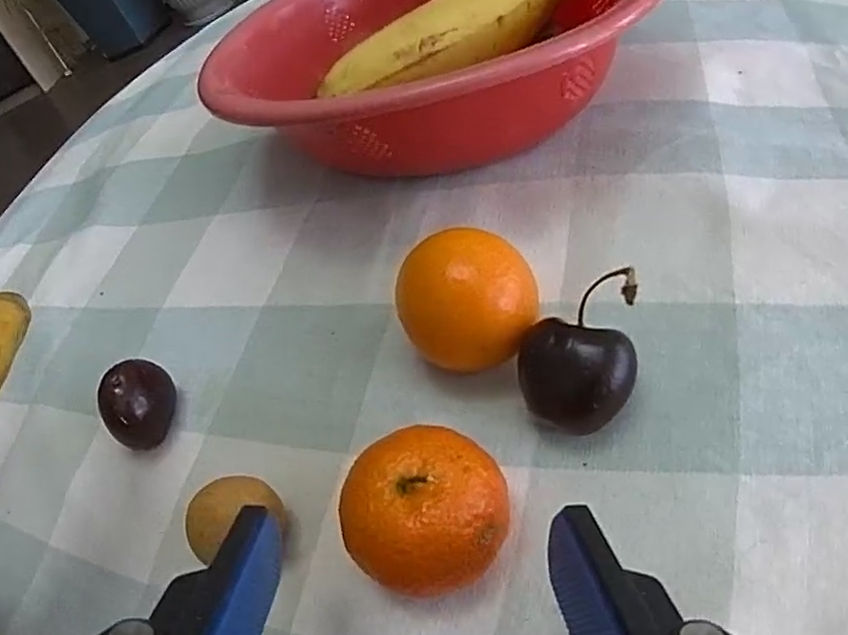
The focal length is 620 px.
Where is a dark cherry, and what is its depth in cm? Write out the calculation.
Position in the image: (576, 375)
Edges: (517, 352), (635, 351)
Size in pixels = √((635 − 517)² + (352 − 351)²) = 118 px
Physical size ≈ 2.9 cm
Depth = focal length × physical size ÷ size in pixels = 620 × 2.9 ÷ 118 = 15.2 cm
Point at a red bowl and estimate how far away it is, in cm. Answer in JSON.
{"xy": [439, 129], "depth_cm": 18.9}
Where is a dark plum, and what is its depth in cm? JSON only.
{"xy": [138, 405], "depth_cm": 18.6}
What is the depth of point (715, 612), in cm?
11.6
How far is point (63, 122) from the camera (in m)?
2.037
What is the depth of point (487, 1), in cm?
19.3
